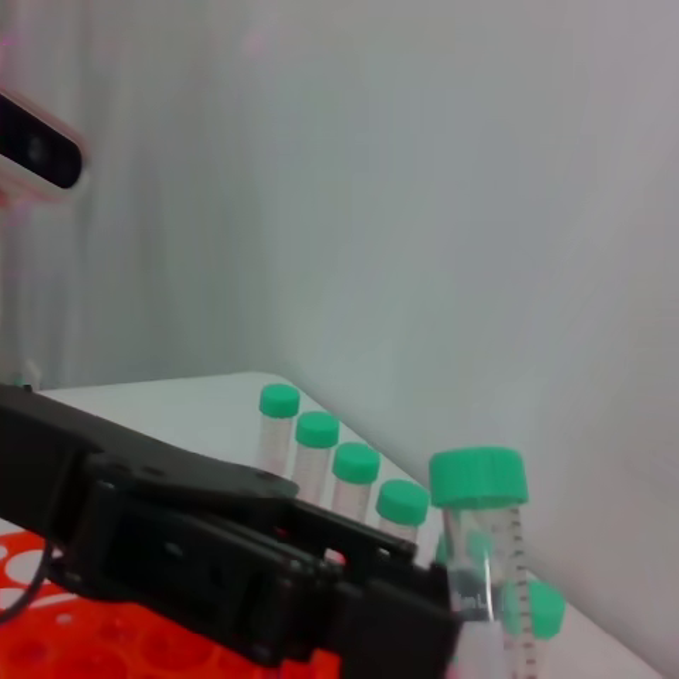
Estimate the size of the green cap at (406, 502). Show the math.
Real size ≈ 2.0 cm
Endpoints: (380, 496), (428, 508)
Size in pixels = √((428 − 380)² + (508 − 496)²) = 49 px
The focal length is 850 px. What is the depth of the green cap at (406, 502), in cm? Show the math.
Depth = focal length × real size ÷ size in pixels = 850 × 2.0 ÷ 49 = 34.7 cm
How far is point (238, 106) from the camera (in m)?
0.79
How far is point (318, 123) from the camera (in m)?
0.69
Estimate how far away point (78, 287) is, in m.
1.20
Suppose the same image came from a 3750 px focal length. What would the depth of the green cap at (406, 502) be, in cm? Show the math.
Depth = focal length × real size ÷ size in pixels = 3750 × 2.0 ÷ 49 = 153.1 cm
